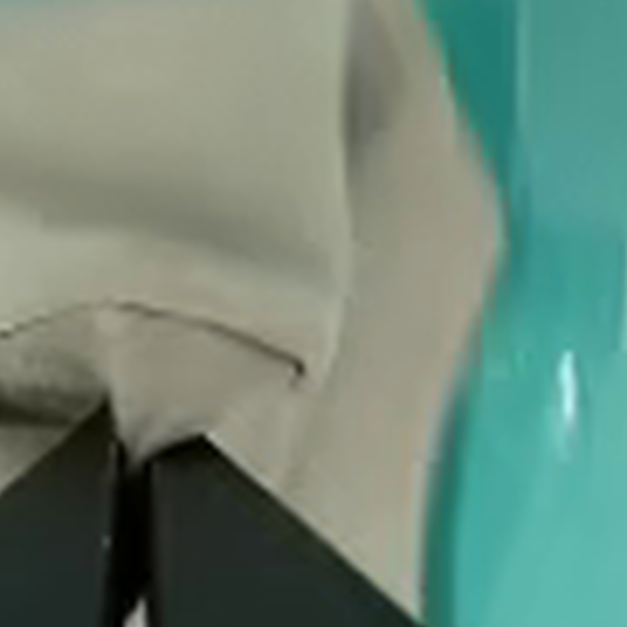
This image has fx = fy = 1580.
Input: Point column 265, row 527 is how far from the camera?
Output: ~138 mm
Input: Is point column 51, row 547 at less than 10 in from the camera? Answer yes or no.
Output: Yes
